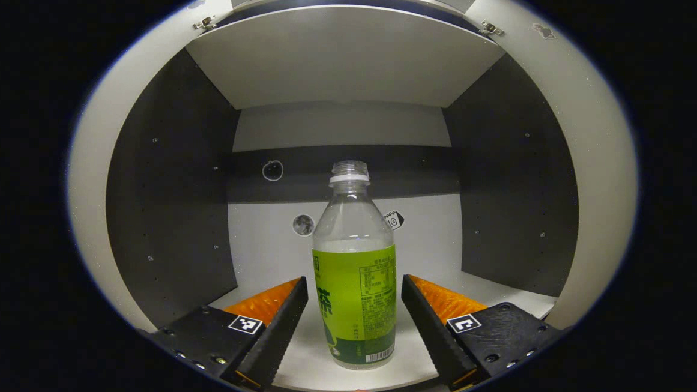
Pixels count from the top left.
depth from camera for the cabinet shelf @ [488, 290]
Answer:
225 mm
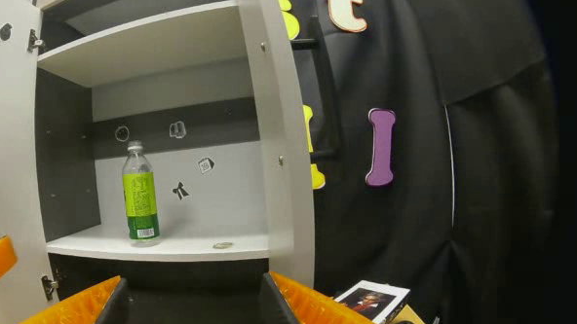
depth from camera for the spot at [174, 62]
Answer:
641 mm
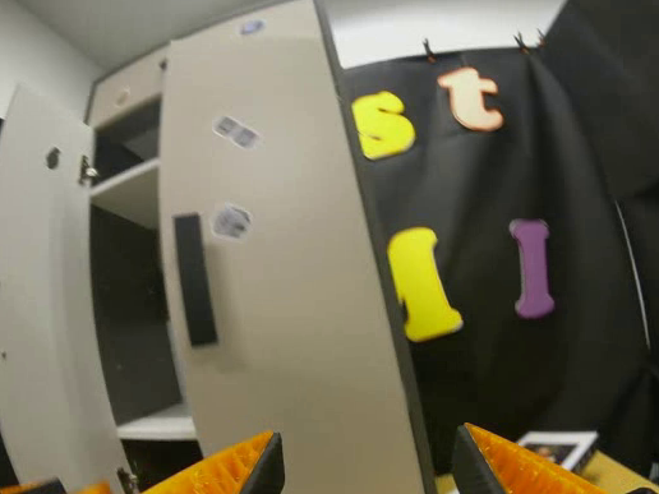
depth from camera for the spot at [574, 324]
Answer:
850 mm
